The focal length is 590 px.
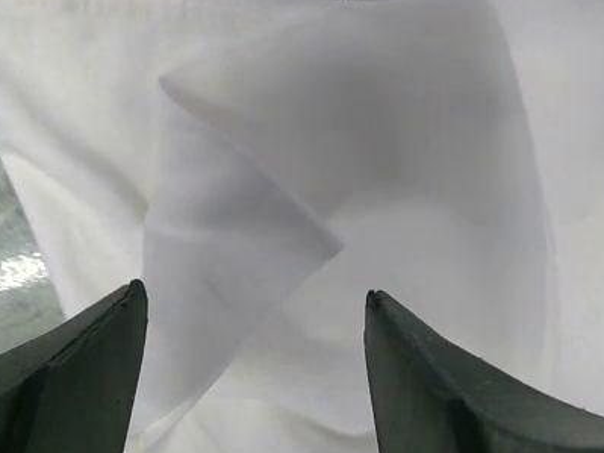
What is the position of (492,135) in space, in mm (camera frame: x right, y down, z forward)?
(66, -31, 208)

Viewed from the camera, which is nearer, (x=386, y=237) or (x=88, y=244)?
(x=88, y=244)

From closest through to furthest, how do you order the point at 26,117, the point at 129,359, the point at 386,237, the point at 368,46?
the point at 129,359
the point at 26,117
the point at 368,46
the point at 386,237

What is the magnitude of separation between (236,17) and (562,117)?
0.118 meters

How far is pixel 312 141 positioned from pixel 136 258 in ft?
0.229

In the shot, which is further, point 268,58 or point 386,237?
point 386,237

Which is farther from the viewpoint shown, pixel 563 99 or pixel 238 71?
pixel 563 99

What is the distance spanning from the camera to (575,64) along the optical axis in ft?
0.670

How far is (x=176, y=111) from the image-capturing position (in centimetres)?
18.3

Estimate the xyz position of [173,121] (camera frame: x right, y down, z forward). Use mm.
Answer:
(-40, -33, 184)

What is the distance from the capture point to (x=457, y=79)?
0.652 feet

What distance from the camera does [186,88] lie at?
0.183 metres

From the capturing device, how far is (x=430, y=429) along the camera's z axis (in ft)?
0.286

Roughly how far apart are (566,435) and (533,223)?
0.171 meters

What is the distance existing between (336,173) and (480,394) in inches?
4.96

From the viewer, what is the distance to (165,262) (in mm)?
188

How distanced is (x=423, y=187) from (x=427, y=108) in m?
0.027

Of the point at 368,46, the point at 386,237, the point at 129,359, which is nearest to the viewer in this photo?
the point at 129,359

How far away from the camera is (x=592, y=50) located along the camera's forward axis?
20.4 cm

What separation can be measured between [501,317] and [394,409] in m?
0.137

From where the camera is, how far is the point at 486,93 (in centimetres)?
20.2

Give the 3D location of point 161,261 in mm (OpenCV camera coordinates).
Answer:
(-45, 11, 188)

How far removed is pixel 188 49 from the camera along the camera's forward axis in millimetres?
179
